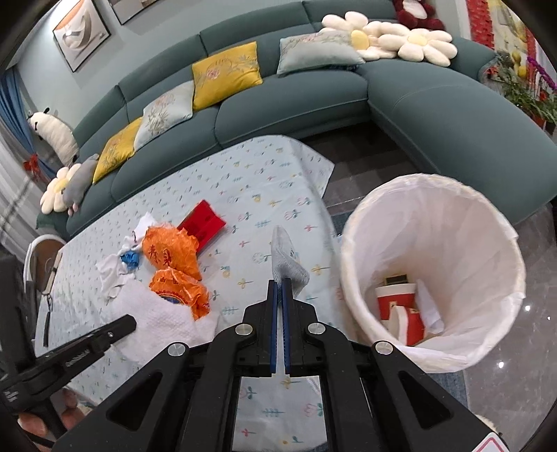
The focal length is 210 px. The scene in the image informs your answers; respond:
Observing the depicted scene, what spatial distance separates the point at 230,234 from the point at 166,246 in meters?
0.10

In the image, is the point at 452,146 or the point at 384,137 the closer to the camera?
the point at 452,146

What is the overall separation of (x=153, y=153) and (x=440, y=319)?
3.939ft

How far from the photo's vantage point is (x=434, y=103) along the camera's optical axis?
1.471 ft

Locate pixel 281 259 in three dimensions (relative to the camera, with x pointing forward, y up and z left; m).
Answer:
(0.119, -0.014, -0.001)

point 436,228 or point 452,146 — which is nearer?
point 436,228

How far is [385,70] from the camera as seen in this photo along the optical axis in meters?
0.68

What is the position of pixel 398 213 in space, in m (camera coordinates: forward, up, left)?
(0.286, 0.031, -0.176)

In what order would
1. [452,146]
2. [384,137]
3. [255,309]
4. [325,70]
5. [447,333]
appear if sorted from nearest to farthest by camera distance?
[255,309]
[447,333]
[452,146]
[325,70]
[384,137]

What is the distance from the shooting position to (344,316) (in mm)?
211

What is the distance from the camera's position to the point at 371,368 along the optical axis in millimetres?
62

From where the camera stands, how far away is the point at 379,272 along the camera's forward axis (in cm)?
39.8

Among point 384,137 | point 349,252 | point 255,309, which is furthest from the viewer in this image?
point 384,137

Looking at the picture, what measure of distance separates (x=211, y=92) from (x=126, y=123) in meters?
0.77

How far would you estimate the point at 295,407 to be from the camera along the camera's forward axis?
0.17 meters

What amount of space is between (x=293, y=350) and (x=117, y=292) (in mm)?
427

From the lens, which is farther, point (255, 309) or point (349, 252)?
point (349, 252)

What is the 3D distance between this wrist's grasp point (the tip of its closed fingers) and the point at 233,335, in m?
0.06

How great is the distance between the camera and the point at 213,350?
0.07 meters

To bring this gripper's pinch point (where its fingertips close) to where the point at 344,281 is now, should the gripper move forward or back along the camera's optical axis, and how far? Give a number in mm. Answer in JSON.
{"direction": "forward", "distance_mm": 75}

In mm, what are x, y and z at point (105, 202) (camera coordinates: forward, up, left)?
(934, 182, 1005)

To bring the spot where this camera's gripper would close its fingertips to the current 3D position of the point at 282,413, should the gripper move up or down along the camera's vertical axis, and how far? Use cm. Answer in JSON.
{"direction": "down", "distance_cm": 15.0}

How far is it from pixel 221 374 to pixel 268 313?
39 millimetres

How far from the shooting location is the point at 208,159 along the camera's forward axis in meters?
0.50

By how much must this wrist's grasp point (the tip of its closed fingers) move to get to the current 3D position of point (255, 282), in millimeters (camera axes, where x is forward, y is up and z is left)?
(138, -24, 32)

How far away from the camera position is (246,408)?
0.582 feet
